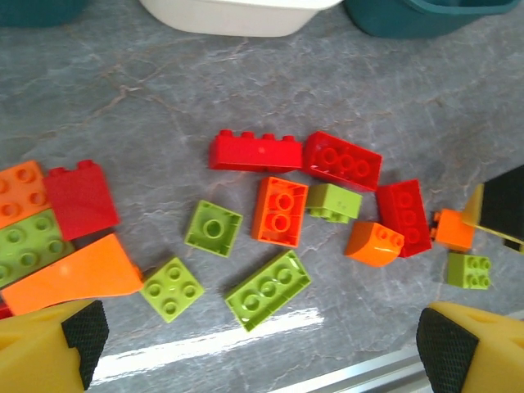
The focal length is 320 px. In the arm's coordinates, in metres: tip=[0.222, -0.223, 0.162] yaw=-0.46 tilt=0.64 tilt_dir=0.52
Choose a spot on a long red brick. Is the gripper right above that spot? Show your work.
Long red brick: pixel (255, 151)
Going straight down, the gripper lands at: (185, 258)
Error right in the image ≈ 0.043 m
Error up in the image ≈ 0.075 m
Image right, in the arm's axes = (cos(yaw), sin(yaw)) = (cos(-0.46), sin(-0.46)) = (0.896, -0.444)
Image up, in the arm's axes = (-sin(yaw), cos(yaw)) = (0.444, 0.896)
Move = error right * image right + error up * image up = 0.043 * (0.896, -0.444) + 0.075 * (0.444, 0.896) = (0.072, 0.048) m
Target = tip + move = (0.222, -0.223) + (0.072, 0.048) = (0.294, -0.175) m
Distance to move = sqrt(0.072^2 + 0.048^2) = 0.087 m
Lined up (within 0.02 m)? 0.087 >= 0.02, so no
